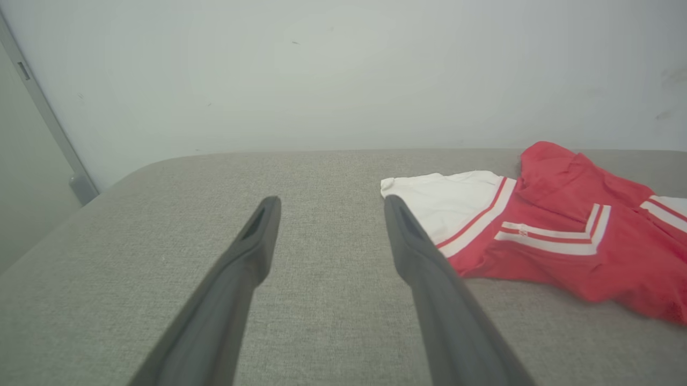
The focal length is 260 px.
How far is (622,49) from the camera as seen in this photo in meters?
0.500

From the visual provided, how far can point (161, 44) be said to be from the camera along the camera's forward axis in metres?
0.523

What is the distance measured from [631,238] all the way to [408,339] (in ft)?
0.702

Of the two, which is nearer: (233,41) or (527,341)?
(527,341)

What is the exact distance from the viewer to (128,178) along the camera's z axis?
0.409 metres

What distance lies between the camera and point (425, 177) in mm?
339

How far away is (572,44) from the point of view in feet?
1.644

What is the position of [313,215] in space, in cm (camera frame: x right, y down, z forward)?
(-3.1, 3.4, 29.0)

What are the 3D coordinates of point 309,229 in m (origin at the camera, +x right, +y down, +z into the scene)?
(-0.033, 0.046, 0.270)

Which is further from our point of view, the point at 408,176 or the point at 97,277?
the point at 408,176

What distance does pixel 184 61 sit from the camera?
0.540 metres

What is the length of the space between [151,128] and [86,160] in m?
0.242

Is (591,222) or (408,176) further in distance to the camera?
(408,176)

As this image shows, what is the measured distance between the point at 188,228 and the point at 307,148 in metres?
0.388

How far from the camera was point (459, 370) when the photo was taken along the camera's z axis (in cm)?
5.2

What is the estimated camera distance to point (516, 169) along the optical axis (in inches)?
14.40

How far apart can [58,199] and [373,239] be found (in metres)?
0.818

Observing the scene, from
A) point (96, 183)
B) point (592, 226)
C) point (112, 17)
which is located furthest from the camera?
point (96, 183)

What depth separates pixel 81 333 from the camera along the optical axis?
0.620ft

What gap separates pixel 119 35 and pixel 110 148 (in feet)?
0.957

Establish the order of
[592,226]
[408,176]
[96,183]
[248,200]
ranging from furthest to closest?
1. [96,183]
2. [408,176]
3. [248,200]
4. [592,226]

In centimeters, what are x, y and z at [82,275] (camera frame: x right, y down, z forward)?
(-24.6, 8.7, 23.6)

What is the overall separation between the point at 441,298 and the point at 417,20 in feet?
1.839
